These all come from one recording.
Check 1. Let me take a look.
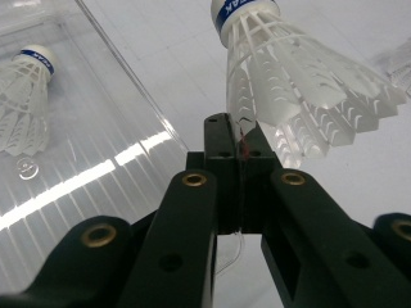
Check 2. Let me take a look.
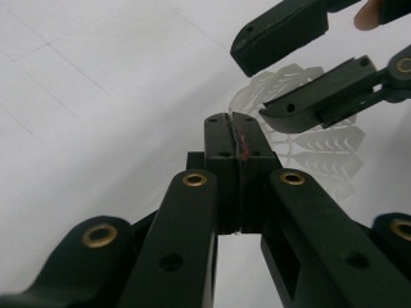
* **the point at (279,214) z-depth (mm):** 71
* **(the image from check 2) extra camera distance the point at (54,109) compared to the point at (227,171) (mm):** 116
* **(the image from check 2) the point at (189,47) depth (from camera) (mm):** 265
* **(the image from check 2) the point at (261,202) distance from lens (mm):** 88
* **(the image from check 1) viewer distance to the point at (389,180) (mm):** 240
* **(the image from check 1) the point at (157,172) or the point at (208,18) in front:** point at (157,172)
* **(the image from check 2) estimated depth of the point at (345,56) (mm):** 312
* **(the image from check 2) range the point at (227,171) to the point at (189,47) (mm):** 206
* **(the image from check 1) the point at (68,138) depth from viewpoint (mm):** 210
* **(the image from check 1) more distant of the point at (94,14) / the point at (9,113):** point at (94,14)
